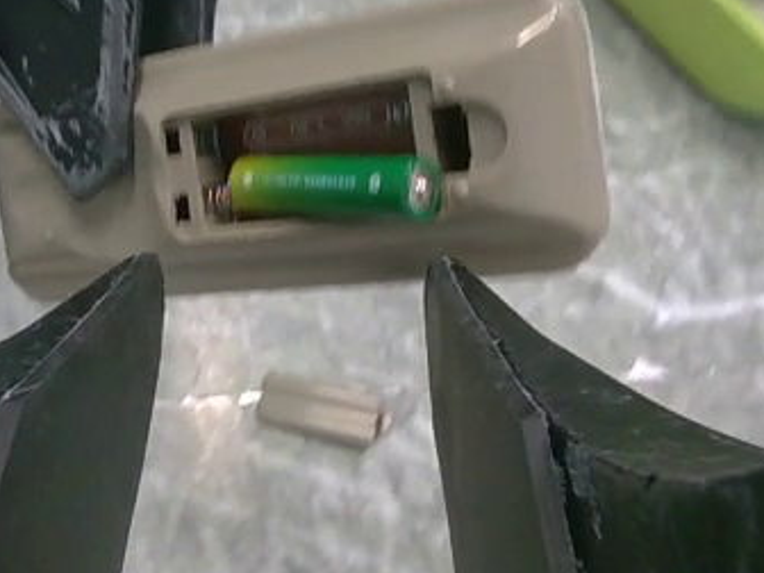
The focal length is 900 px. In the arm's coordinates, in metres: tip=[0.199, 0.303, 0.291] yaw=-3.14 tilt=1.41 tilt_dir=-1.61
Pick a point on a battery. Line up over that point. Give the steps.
Battery: at (383, 187)
Where the gripper would land: (148, 530)
Gap right in the picture ≈ 0.012 m
Gap up in the picture ≈ 0.011 m
Picture right, in the arm's axes = (cos(yaw), sin(yaw)) = (cos(-3.14), sin(-3.14)) = (-1.000, -0.002)
Picture up, in the arm's axes = (-sin(yaw), cos(yaw)) = (0.002, -1.000)
Move = gap right × picture right + gap up × picture up = 0.012 × (-1.000, -0.002) + 0.011 × (0.002, -1.000) = (-0.012, -0.011) m
Goal = tip + move = (0.199, 0.303) + (-0.012, -0.011) = (0.187, 0.292) m
Distance to move = √((-0.012)² + (-0.011)²) = 0.016 m
Lined up before the move (within 0.02 m)? 0.016 < 0.02, so yes
